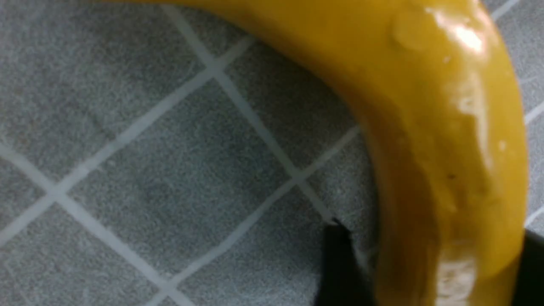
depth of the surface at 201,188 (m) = 0.11
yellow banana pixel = 425,106
